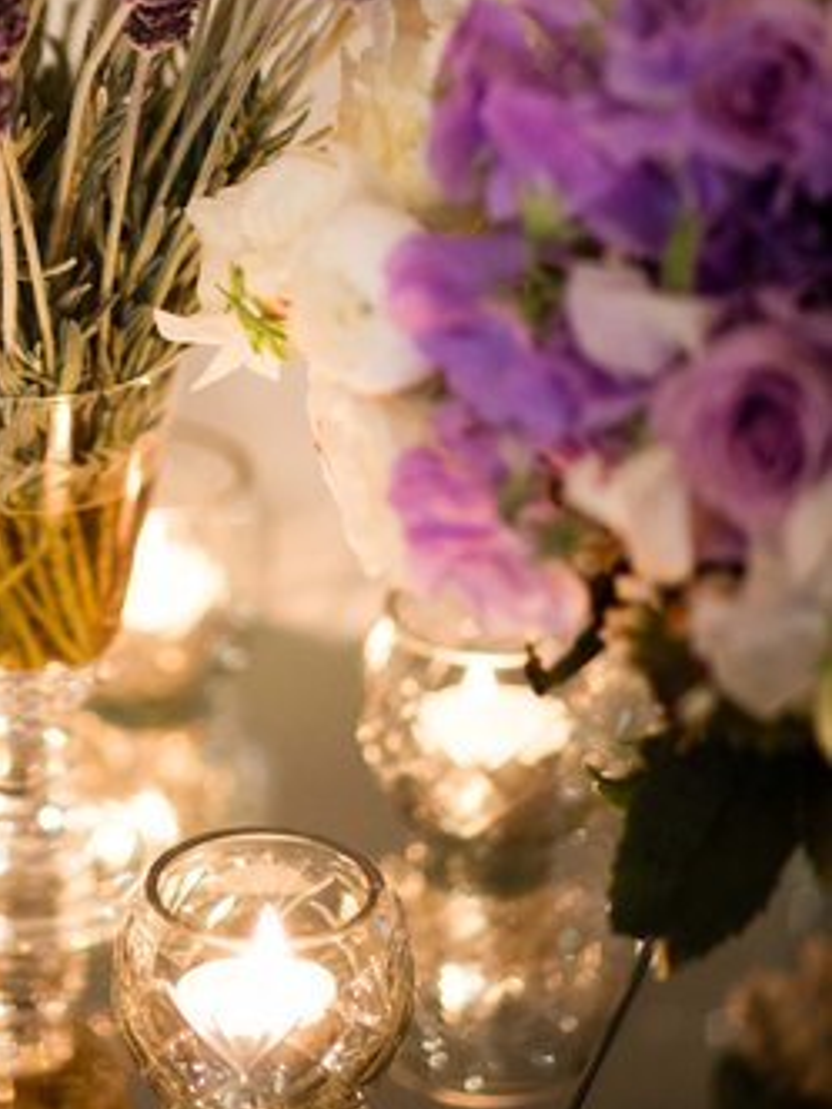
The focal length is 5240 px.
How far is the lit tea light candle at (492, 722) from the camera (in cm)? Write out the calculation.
Edges: (413, 726), (570, 726)
True size ≈ 4.5 cm
Size in the image = 570 - 413 = 157 px
Depth = focal length * true size / size in the image = 5240 * 4.5 / 157 = 150.2 cm
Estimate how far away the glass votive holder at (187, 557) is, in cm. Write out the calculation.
Edges: (232, 440), (152, 725)
True size ≈ 8.9 cm
Size in the image = sqrt((232 - 152)^2 + (725 - 440)^2) = 296 px
Depth = focal length * true size / size in the image = 5240 * 8.9 / 296 = 157.6 cm
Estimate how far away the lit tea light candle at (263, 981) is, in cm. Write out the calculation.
Edges: (202, 1040), (311, 957)
True size ≈ 3.5 cm
Size in the image = sqrt((311 - 202)^2 + (1040 - 957)^2) = 137 px
Depth = focal length * true size / size in the image = 5240 * 3.5 / 137 = 133.9 cm
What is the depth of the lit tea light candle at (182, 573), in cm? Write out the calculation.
Edges: (159, 509), (159, 639)
True size ≈ 3.9 cm
Size in the image = 639 - 509 = 130 px
Depth = focal length * true size / size in the image = 5240 * 3.9 / 130 = 157.2 cm
